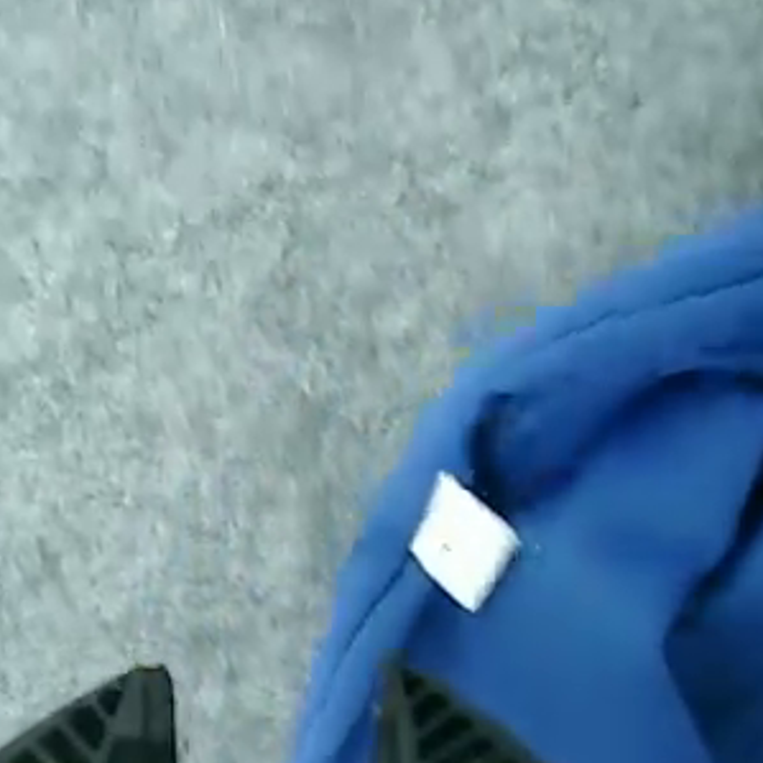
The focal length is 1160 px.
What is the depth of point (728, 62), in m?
0.191
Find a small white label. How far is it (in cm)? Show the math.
Pixel: (460, 542)
Edges: (424, 514), (498, 577)
Span in pixels = √((498 - 424)² + (577 - 514)²) = 97 px
True span ≈ 1.2 cm
Depth = focal length × true span / span in pixels = 1160 × 1.2 / 97 = 14.4 cm
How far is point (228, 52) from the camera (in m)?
0.203
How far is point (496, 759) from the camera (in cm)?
10.8
